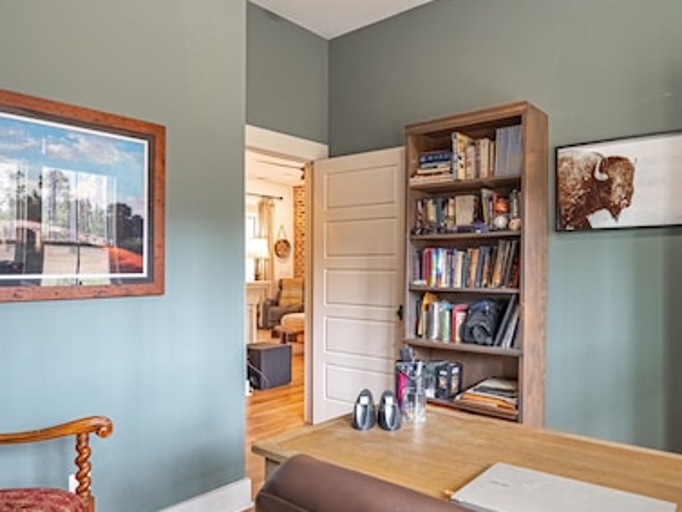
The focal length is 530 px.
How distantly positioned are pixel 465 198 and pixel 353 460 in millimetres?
2106

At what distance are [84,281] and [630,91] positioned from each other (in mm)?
2733

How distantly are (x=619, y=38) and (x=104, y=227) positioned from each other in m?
2.67

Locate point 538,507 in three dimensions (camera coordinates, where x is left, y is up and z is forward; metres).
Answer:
(-0.39, -0.50, 1.01)

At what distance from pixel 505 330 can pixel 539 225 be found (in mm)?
612

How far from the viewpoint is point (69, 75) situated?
7.19 ft

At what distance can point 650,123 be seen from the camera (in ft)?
8.56

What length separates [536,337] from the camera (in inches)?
111

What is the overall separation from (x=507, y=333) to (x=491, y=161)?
3.20 feet

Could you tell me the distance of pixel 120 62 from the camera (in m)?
2.34

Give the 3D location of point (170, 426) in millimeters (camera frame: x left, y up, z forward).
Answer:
(770, -783, 2465)

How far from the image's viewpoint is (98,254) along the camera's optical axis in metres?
2.23

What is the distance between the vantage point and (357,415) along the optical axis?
1640 millimetres

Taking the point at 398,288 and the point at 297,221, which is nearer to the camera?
the point at 398,288

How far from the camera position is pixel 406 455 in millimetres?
1389

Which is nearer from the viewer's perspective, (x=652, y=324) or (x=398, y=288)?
(x=652, y=324)

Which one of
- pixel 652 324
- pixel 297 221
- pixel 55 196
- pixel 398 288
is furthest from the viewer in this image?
pixel 297 221

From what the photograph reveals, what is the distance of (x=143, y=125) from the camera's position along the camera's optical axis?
238 centimetres

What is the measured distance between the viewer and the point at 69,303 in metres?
2.16

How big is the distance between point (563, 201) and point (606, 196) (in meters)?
0.23

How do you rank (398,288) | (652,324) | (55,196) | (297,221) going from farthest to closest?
(297,221) → (398,288) → (652,324) → (55,196)

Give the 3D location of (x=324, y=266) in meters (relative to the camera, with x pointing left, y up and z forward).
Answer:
(0.11, -0.09, 4.00)

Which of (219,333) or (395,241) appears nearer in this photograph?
(219,333)
